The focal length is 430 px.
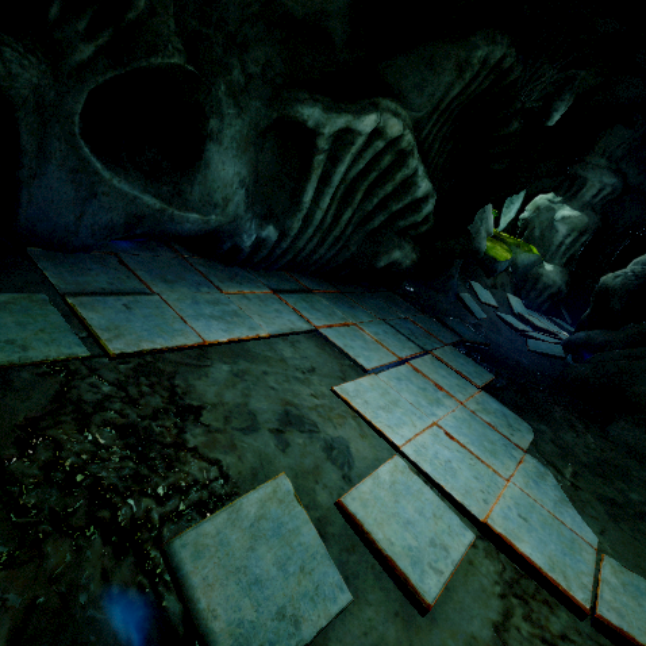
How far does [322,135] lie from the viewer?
15.5ft

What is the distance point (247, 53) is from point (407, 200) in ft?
8.43

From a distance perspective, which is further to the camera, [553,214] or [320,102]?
[553,214]

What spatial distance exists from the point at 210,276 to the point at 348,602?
348 cm

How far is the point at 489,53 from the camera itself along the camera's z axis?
5.05m

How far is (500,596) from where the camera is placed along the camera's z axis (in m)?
2.89

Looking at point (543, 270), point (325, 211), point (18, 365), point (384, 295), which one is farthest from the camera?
point (543, 270)

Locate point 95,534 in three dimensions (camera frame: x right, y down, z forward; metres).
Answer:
(-1.05, 0.97, 2.08)

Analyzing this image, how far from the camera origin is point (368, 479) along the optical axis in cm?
314

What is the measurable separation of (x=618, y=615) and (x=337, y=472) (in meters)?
2.07

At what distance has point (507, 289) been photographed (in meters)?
12.7

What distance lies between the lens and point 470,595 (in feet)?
9.27

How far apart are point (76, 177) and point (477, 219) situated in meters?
9.73

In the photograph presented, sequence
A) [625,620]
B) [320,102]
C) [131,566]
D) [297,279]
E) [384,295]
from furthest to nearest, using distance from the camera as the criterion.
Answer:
1. [384,295]
2. [297,279]
3. [320,102]
4. [625,620]
5. [131,566]

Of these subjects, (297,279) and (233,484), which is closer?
(233,484)

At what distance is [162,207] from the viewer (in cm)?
419

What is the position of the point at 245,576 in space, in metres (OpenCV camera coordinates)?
(-0.39, 1.29, 2.30)

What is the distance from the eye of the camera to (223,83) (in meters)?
4.30

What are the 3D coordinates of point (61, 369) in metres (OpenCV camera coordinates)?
(-1.64, 0.29, 2.79)

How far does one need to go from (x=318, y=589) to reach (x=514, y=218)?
49.2ft

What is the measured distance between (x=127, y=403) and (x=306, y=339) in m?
2.21

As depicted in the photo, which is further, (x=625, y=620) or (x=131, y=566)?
(x=625, y=620)

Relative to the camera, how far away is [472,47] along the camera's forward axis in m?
5.00
